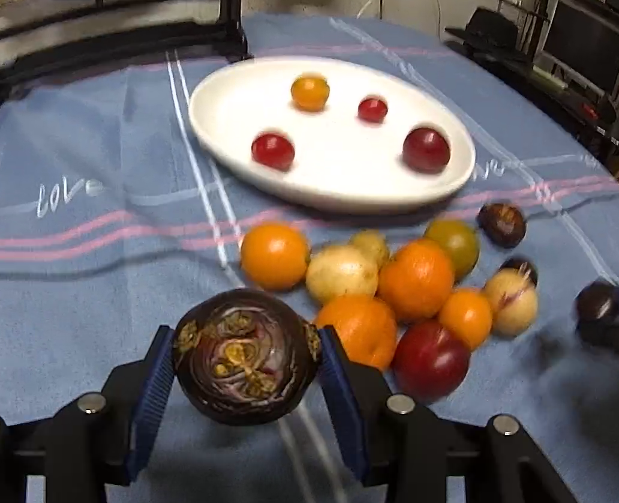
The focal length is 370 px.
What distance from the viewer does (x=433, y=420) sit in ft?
0.247

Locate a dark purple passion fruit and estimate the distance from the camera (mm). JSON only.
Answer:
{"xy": [245, 356], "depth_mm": 102}

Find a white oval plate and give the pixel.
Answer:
(340, 182)

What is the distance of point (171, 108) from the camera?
0.331 m

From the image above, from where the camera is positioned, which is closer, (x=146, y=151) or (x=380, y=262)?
(x=380, y=262)

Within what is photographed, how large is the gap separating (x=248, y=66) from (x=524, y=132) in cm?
34.7

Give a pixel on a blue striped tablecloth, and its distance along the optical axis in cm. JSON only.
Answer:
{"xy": [4, 279], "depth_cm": 17.3}

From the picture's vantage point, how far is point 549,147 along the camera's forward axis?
1.257 ft

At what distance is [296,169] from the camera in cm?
28.0

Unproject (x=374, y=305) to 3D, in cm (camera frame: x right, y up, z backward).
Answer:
(3.1, -2.5, -17.0)

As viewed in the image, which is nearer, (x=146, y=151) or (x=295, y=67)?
(x=146, y=151)

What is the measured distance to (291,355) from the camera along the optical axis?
105mm

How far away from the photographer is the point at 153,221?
226 mm

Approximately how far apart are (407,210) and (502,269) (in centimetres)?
8.4

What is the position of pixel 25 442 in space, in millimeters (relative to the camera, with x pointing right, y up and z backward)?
(-62, -45, -57)

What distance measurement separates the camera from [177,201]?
24.7 centimetres

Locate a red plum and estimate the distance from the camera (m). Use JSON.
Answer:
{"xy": [430, 361], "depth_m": 0.158}

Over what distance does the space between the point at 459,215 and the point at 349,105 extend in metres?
0.172

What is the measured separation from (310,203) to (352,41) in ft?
1.336

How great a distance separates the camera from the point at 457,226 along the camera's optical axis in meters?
0.223

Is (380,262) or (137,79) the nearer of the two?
(380,262)
